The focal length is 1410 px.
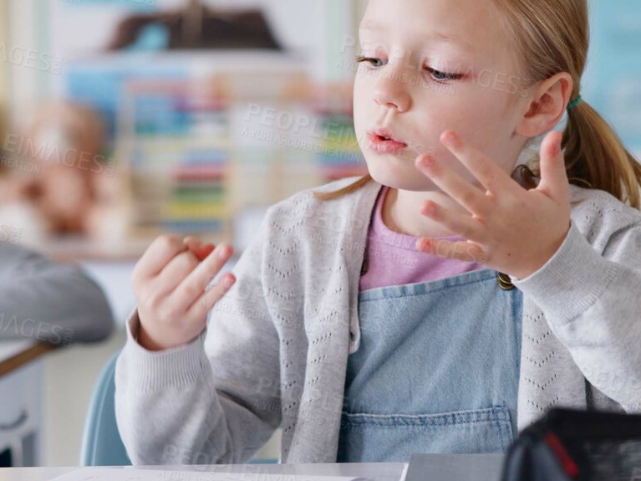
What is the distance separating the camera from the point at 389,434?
131cm

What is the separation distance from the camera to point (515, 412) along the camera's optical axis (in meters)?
1.31

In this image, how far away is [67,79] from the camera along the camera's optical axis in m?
3.22

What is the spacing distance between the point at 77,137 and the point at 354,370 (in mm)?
1898

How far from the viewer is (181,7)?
10.4 feet

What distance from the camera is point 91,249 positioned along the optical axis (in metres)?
2.90

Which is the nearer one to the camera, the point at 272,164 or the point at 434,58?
the point at 434,58

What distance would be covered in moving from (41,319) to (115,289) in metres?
0.93

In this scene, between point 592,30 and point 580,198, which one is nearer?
point 580,198

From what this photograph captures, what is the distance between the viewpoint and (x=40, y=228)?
307cm

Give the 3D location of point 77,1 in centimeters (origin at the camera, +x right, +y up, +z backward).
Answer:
(-54, 53, -320)

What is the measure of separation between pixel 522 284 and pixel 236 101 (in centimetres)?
223

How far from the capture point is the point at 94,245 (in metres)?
3.00

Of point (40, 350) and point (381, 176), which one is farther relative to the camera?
point (40, 350)

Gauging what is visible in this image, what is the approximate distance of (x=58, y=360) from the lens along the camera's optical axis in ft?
10.8

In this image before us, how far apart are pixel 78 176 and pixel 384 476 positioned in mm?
2185

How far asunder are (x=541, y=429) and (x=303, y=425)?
512 mm

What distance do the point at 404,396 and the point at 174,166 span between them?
1.93 m

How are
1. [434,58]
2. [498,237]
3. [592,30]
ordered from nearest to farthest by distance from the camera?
[498,237] → [434,58] → [592,30]

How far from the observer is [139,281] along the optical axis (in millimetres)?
1099

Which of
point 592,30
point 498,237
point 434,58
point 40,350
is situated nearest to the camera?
point 498,237

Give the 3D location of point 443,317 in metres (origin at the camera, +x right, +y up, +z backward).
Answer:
(0.12, -0.07, -1.34)

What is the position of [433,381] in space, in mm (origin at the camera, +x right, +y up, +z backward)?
(107, -133, -1326)
